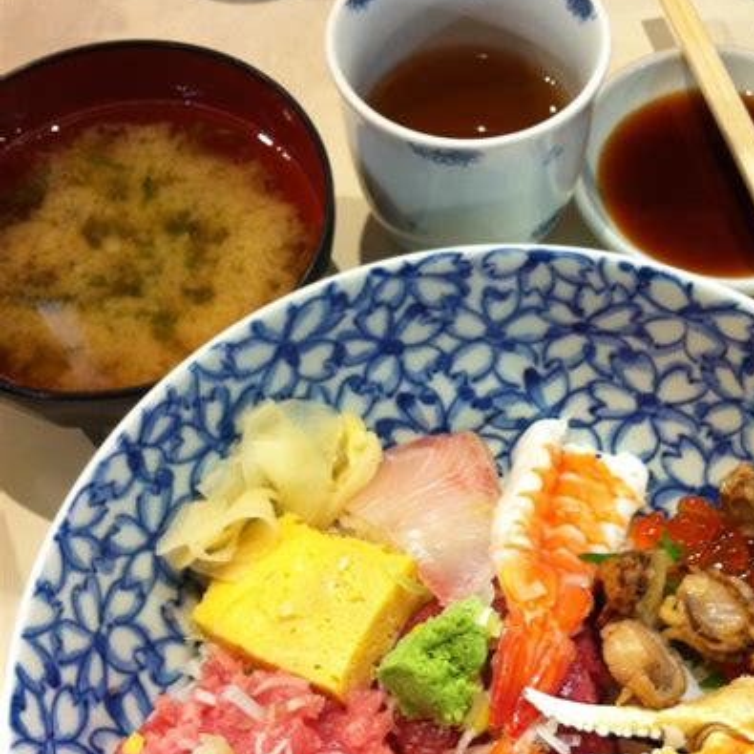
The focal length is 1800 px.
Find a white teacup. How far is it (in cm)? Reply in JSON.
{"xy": [438, 16], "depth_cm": 48.2}
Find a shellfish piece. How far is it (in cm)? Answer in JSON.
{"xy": [732, 735], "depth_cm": 38.1}
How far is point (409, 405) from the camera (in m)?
0.450
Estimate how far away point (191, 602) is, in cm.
42.9
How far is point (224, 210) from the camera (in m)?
0.485
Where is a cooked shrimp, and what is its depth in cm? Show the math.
Position in the image: (552, 552)
Edges: (510, 728), (567, 426)
Size in the image = sqrt((567 - 510)^2 + (728 - 426)^2) = 307 px
Real size: about 7.2 cm
Distance from the camera = focal length * real size / size in the image = 1800 * 7.2 / 307 = 42.2 cm
